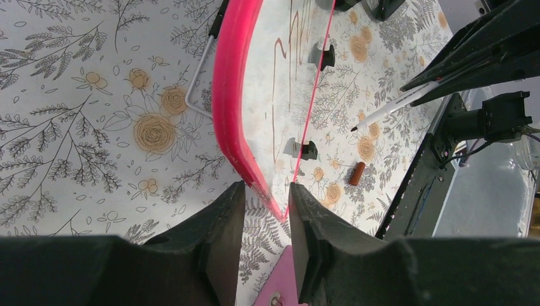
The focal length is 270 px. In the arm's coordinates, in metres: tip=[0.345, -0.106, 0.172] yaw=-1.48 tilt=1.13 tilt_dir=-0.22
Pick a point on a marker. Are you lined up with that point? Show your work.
Marker: at (417, 92)
Spot straight below the gripper: (186, 196)
Gap right in the picture ≈ 0.153 m
Gap up in the picture ≈ 0.089 m
Picture right, in the arm's axes = (cos(yaw), sin(yaw)) = (cos(-1.48), sin(-1.48)) = (0.091, -0.996)
Picture up, in the arm's axes = (-sin(yaw), cos(yaw)) = (0.996, 0.091)
Move = gap right × picture right + gap up × picture up = 0.153 × (0.091, -0.996) + 0.089 × (0.996, 0.091) = (0.103, -0.144) m
Goal = tip + move = (0.345, -0.106) + (0.103, -0.144) = (0.448, -0.250) m
Distance to move = √(0.103² + (-0.144)²) = 0.177 m
Lined up (within 0.02 m)? 0.177 ≥ 0.02, so no
